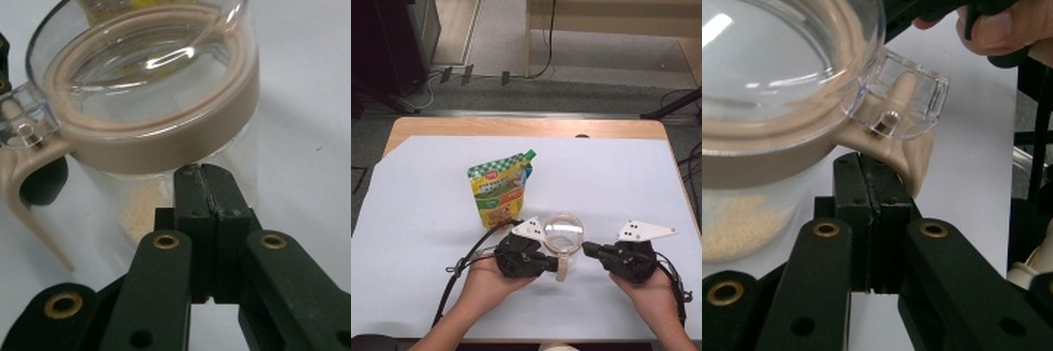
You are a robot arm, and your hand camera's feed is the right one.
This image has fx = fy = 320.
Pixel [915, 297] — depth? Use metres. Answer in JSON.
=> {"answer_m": 0.08}
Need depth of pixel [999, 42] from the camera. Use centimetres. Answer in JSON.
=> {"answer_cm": 15}
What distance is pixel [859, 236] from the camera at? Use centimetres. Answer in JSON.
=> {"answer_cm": 8}
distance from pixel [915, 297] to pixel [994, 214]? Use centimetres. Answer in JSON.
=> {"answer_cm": 16}
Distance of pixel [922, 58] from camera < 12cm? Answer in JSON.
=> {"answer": false}
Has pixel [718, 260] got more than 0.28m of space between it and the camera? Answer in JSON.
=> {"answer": false}
